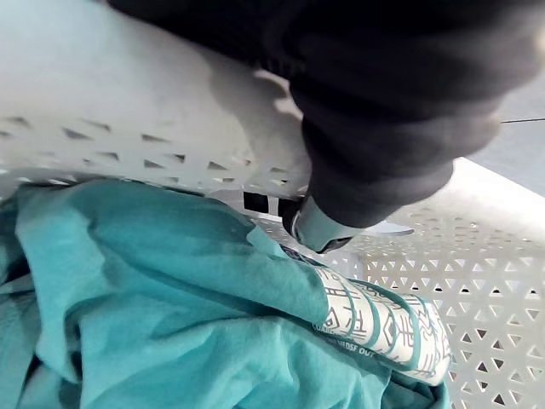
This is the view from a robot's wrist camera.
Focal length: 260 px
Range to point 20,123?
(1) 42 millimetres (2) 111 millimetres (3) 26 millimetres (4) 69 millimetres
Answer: 2
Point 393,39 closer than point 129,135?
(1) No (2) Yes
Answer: 2
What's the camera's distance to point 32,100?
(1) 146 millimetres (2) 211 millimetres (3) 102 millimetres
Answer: 3
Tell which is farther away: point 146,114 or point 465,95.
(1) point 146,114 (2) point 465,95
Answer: 1
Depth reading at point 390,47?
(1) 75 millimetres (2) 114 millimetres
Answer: 1
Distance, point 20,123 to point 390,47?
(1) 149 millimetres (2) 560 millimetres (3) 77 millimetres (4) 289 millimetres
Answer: 1
